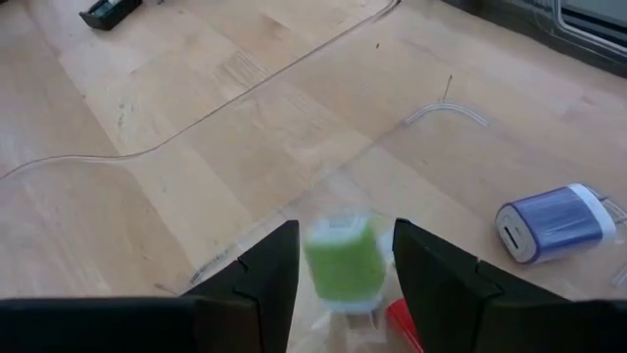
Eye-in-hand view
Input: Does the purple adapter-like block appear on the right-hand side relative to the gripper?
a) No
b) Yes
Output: b)
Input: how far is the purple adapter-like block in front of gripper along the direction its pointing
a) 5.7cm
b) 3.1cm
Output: b)
